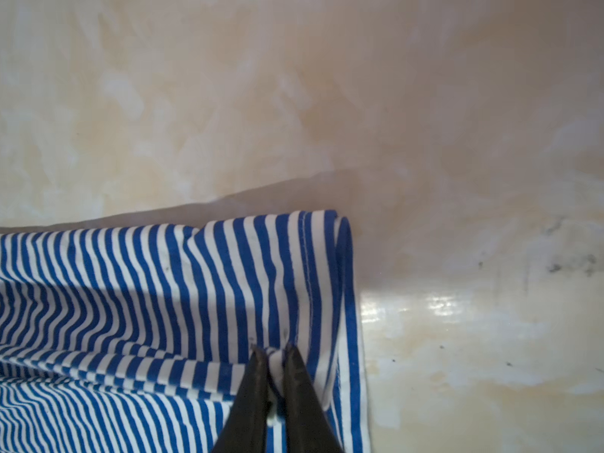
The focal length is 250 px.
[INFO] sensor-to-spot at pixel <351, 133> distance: 10 cm
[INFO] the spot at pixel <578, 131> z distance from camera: 9 cm
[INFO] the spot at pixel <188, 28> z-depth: 10 cm
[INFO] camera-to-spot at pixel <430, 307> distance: 11 cm
